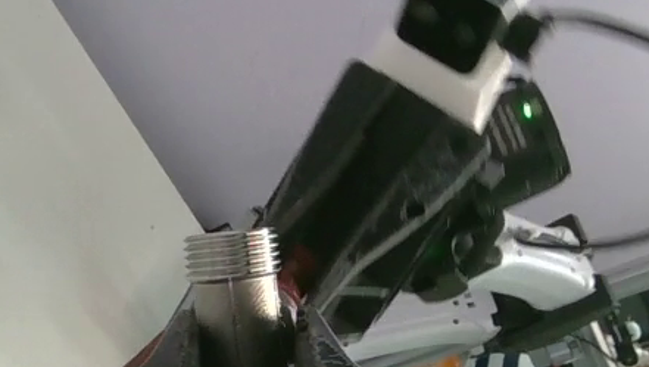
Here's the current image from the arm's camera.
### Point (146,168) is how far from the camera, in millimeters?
~777mm

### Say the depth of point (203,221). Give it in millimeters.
~909mm

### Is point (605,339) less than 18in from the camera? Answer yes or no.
No

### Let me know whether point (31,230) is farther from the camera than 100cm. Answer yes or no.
No

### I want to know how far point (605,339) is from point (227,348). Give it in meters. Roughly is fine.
~1.04m

